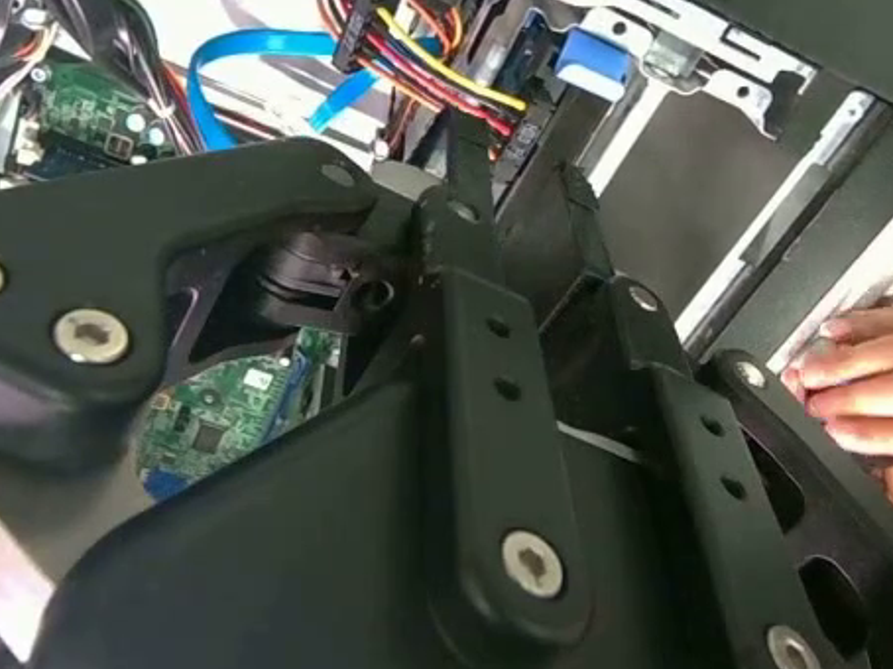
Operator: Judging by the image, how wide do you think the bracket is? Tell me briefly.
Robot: From the image, the width of the bracket is estimated at 0.019 m.
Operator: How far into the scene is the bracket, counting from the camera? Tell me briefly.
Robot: The z-distance from the camera to the bracket is 0.188 m.
